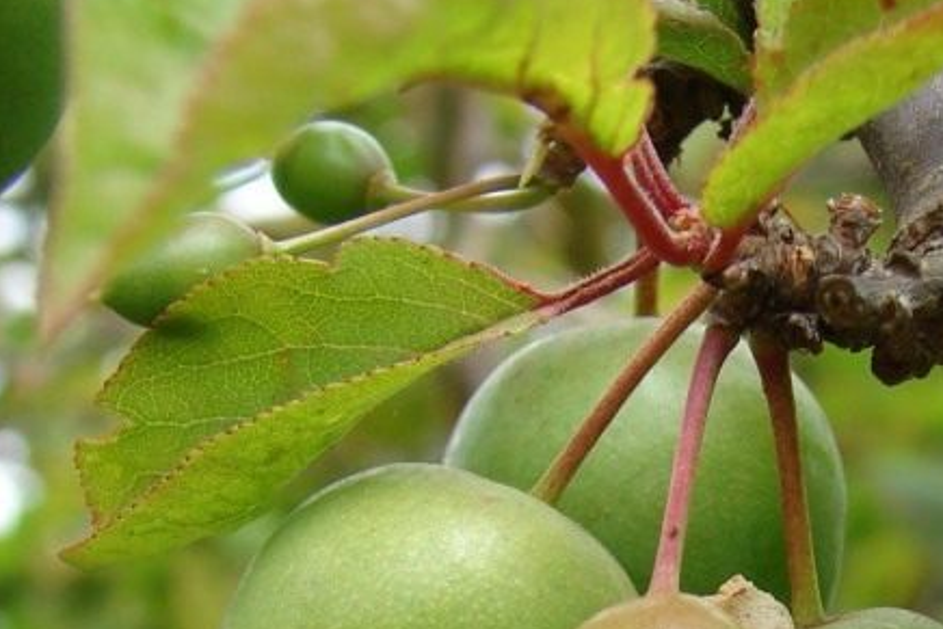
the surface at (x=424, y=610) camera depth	21.7 cm
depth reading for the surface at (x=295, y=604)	21.9 cm
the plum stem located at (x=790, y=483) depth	23.8 cm
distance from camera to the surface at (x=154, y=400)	22.6 cm
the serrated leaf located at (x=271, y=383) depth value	22.5 cm
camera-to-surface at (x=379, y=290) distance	22.2 cm
